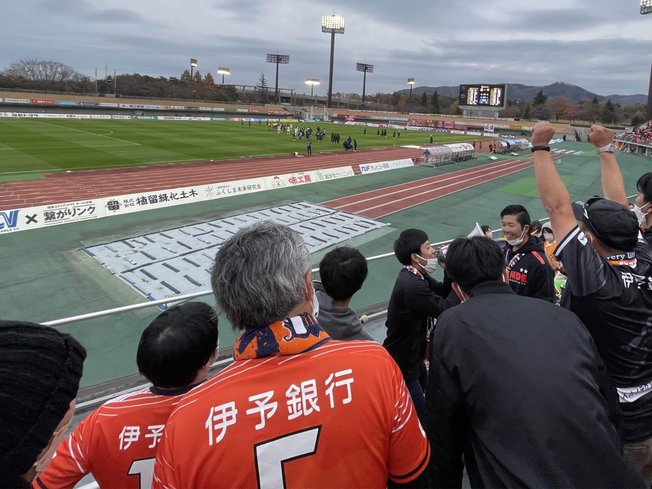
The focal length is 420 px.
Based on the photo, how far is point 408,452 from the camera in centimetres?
162

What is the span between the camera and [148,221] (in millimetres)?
15612

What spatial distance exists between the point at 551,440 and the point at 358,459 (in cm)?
70

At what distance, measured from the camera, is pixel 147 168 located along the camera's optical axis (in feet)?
89.4

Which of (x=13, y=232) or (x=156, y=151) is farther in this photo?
(x=156, y=151)

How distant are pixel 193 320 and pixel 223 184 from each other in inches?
687

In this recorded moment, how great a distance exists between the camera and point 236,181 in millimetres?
19554

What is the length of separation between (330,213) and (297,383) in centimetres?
1518

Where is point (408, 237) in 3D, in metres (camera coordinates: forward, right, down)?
(3.51, 0.71, -0.06)

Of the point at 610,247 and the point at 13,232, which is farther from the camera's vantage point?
the point at 13,232

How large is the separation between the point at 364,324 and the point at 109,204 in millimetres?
13388

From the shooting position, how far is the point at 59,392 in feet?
5.04

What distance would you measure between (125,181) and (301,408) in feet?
80.0

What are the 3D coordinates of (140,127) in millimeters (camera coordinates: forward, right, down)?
(49525, -19990, -12801)

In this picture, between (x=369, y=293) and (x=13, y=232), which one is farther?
(x=13, y=232)

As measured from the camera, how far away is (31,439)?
1.43 m

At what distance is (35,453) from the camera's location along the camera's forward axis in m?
1.44

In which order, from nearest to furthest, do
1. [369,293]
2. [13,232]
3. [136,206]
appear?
1. [369,293]
2. [13,232]
3. [136,206]

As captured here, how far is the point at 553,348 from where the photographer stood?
1.55 m

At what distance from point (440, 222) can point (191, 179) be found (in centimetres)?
1465

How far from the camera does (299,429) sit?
1.42m

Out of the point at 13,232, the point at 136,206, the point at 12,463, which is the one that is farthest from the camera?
the point at 136,206

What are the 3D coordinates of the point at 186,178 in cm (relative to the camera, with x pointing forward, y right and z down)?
(2467, -755, -367)
